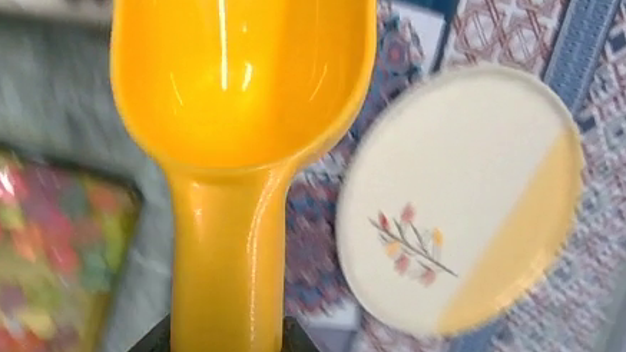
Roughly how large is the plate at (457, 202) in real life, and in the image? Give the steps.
Actual span ~ 20.6 cm
Edges: (398, 327), (521, 72)
Apparent span = sqrt((521 - 398)**2 + (327 - 72)**2) = 283 px
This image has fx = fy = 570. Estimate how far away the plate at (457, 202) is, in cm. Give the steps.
Depth = focal length * actual span / apparent span = 570 * 20.6 / 283 = 41.5 cm
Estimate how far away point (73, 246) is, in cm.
35.2
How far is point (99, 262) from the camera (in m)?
0.360
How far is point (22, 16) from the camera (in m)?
0.309
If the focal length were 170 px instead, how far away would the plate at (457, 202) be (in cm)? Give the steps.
Depth = focal length * actual span / apparent span = 170 * 20.6 / 283 = 12.4 cm
